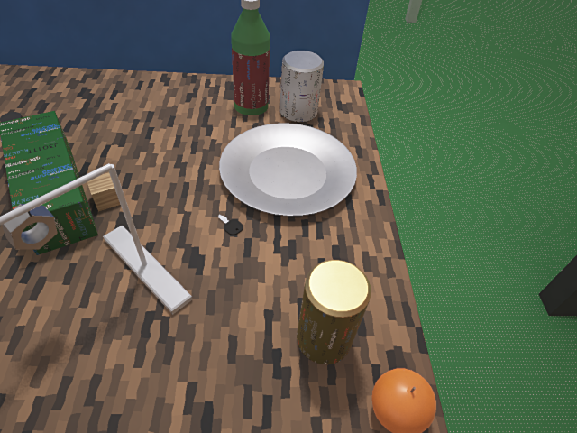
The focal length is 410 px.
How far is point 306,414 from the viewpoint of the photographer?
441 mm

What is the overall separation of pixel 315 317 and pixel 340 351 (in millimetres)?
73

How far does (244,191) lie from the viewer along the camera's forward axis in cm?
63.8

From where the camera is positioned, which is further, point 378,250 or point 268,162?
point 268,162

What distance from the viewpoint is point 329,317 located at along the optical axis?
1.288 feet

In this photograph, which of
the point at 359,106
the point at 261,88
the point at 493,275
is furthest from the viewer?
the point at 493,275

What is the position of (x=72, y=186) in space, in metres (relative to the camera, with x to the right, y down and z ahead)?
(-0.205, -0.029, 0.391)

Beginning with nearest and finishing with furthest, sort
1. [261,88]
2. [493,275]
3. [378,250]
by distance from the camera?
[378,250], [261,88], [493,275]

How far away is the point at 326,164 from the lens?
70.4 centimetres

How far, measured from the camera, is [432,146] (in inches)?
88.67

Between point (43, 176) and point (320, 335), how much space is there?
0.42 m

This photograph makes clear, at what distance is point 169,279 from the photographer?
52.8 centimetres

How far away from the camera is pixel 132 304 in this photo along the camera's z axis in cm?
51.5

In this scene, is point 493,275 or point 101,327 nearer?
point 101,327

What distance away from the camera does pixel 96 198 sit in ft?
1.95

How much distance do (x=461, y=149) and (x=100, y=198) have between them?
2.08 meters

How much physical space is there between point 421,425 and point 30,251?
527 millimetres

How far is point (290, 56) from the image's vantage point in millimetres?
733

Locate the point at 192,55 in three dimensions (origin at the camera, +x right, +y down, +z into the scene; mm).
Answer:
(-227, -380, 975)

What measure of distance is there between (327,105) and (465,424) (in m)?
1.11

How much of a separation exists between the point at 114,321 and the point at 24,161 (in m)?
0.27

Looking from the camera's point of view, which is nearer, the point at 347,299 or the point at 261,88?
the point at 347,299

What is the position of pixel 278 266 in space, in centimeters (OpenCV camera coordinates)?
(-1.4, 6.9, 56.5)
